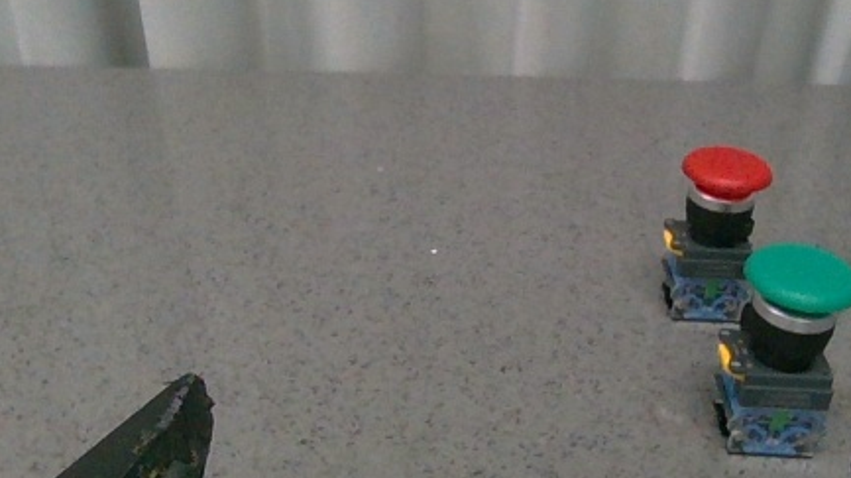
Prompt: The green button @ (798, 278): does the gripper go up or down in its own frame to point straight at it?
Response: Down

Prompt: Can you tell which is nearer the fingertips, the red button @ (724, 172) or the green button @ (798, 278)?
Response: The green button

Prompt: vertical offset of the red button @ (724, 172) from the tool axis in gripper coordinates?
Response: Down 8.0 cm

